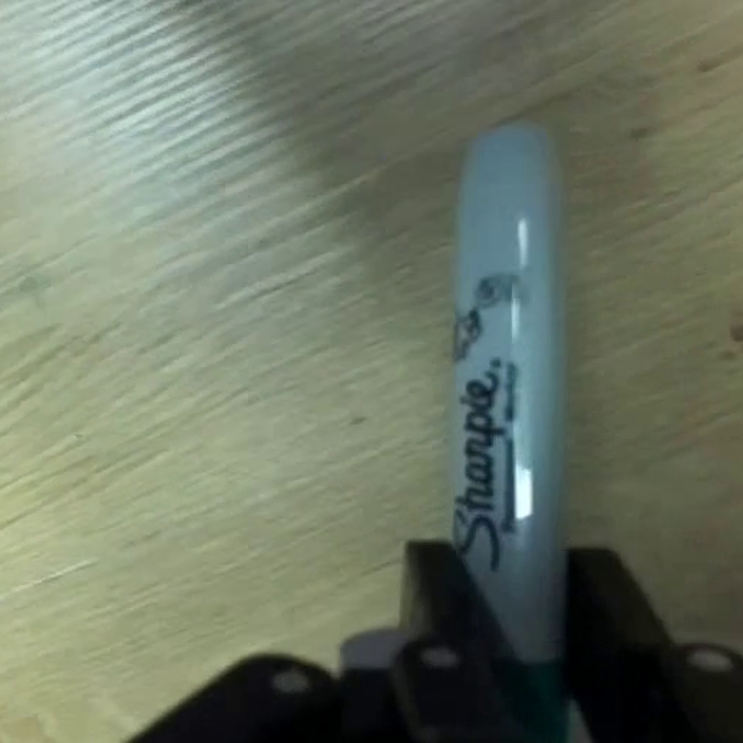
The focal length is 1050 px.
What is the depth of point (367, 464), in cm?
30.7
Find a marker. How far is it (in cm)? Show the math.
Pixel: (495, 471)
Opposite edges: (451, 454), (564, 453)
Size in pixels = sqrt((564 - 451)^2 + (454 - 453)^2) = 113 px
True size: about 1.8 cm
Distance = focal length * true size / size in pixels = 1050 * 1.8 / 113 = 16.7 cm
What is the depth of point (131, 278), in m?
0.300
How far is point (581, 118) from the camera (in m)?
0.283
